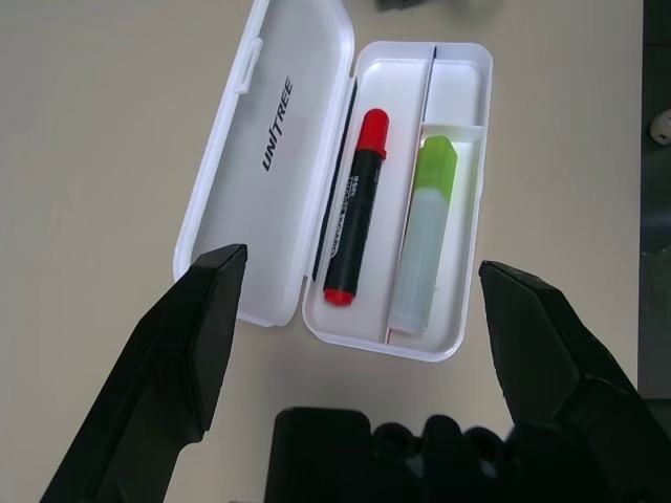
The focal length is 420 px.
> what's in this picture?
an open white case marked unitree sits on a beige table with two pen-like items inside, and black gripper jaws reach in from the bottom of the view.
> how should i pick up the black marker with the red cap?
grip it across the middle of its barrel.
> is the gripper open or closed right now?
it's open, with its jaws spread wide apart.
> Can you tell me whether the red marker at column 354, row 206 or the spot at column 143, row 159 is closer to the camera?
red marker at column 354, row 206
